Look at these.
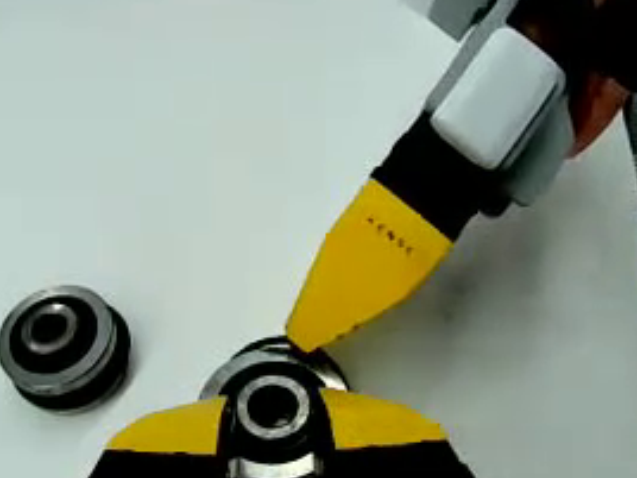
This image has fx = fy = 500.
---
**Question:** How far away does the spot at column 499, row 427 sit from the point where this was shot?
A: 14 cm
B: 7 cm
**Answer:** A

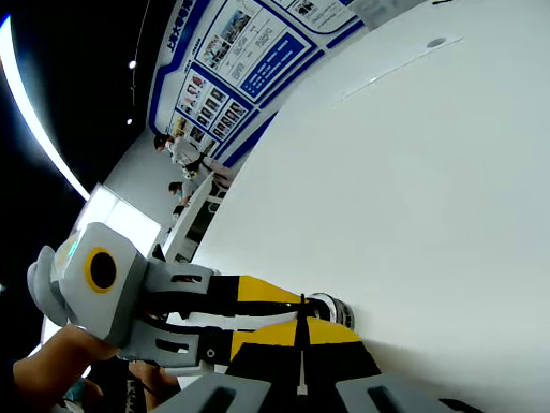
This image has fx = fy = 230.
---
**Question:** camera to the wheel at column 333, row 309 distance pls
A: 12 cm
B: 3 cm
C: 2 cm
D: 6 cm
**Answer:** A

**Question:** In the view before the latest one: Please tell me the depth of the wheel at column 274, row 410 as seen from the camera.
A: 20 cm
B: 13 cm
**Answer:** B

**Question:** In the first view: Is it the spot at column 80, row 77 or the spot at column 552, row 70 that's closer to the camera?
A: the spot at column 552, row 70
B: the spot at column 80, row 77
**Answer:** A

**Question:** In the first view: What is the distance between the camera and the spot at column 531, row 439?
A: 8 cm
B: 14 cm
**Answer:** B

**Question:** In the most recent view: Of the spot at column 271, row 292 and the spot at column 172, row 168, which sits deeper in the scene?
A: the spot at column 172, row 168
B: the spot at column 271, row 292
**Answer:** A

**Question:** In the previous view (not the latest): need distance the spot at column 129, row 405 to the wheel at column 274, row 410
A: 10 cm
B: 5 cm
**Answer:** B

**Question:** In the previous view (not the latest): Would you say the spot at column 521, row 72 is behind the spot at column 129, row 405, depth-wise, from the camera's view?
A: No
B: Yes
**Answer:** A

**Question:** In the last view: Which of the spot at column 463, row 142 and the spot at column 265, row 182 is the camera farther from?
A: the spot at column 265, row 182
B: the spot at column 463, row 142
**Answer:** A

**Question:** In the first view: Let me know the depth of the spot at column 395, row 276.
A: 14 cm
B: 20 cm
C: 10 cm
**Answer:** A

